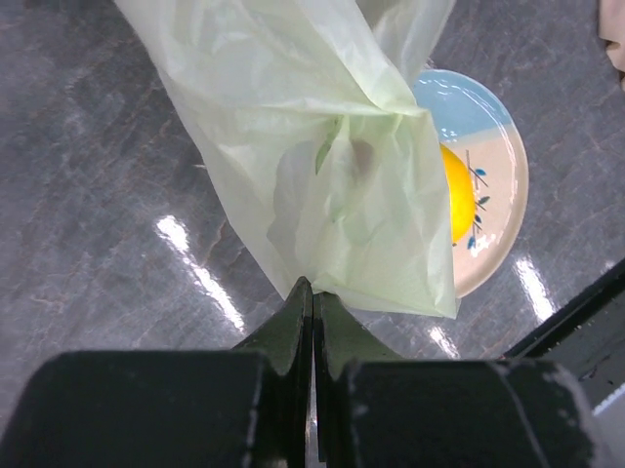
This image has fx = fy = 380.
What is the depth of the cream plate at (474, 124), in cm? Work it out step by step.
True span ≈ 17.9 cm
Edge pixels: (459, 74), (499, 264)
Apparent span = √((499 − 459)² + (264 − 74)²) = 194 px
Distance from the camera = focal length × true span ÷ apparent span = 380 × 17.9 ÷ 194 = 35.1 cm
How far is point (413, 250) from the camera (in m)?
0.123
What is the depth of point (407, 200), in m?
0.126
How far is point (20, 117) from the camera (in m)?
0.255
